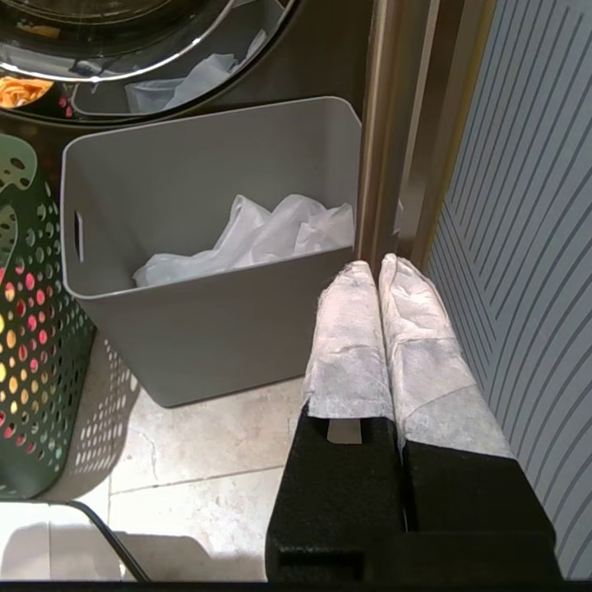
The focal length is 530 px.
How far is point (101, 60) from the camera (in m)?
0.612
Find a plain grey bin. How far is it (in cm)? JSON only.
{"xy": [208, 334], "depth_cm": 62.0}
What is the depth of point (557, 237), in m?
0.254
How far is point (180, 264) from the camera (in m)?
0.786
